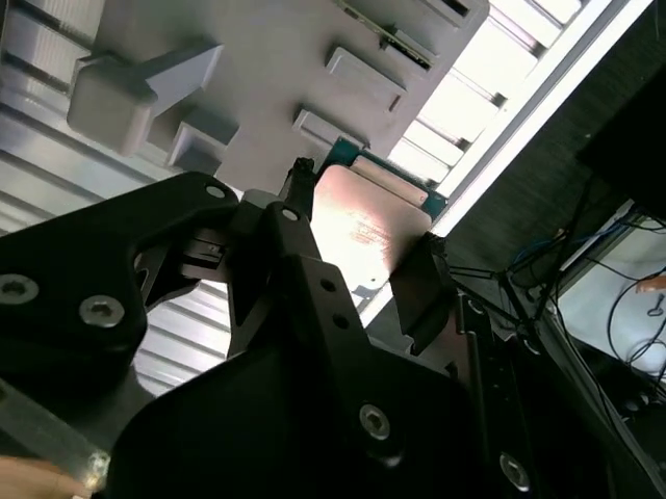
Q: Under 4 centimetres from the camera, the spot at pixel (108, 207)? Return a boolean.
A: false
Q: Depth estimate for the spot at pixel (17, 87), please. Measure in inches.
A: 11.9 inches.
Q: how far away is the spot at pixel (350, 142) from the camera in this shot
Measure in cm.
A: Close to 13.3 centimetres.
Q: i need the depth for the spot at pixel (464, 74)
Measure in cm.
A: I'd estimate 29.3 centimetres.
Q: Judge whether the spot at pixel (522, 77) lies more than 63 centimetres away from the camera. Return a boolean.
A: false
